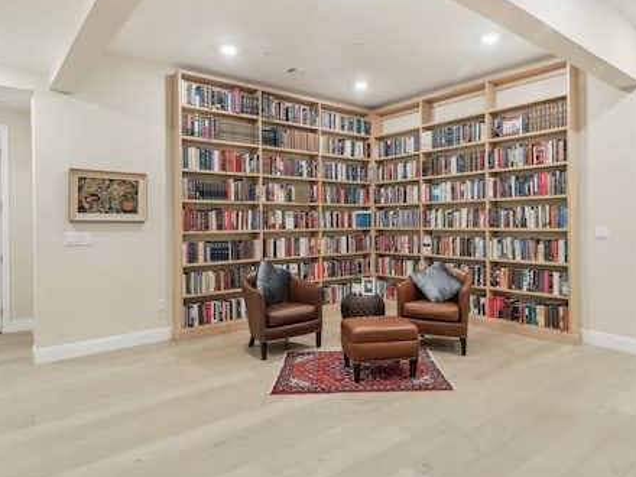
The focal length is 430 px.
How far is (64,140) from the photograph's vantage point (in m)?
4.29

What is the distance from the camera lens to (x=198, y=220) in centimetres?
492

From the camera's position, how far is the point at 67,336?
4.32m

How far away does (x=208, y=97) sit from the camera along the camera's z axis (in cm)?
490

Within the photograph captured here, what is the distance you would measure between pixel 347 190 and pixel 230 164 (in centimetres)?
189

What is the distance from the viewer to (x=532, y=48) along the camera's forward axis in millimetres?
4118

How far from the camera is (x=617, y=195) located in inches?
157

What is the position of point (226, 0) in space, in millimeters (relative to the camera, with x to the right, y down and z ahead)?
(-691, -1807, 3270)

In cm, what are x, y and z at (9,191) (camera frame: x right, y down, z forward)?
(-373, -58, 545)

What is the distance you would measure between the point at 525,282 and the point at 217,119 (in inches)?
156

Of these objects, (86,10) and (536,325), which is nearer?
(86,10)

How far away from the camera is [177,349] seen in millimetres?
4472

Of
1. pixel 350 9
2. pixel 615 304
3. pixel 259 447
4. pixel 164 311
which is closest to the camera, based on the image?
pixel 259 447

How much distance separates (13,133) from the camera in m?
5.44

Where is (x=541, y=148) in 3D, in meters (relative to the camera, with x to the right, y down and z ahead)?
(2.41, -0.98, 4.51)

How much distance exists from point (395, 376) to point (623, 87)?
3.40 meters

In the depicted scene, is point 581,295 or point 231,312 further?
point 231,312

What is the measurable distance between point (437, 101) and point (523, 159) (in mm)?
1549

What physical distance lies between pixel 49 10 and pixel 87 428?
3.02 meters

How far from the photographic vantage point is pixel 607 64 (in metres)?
3.30

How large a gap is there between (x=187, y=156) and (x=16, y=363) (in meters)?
2.55

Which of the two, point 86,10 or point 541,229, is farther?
point 541,229

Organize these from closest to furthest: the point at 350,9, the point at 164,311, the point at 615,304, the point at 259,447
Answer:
the point at 259,447, the point at 350,9, the point at 615,304, the point at 164,311
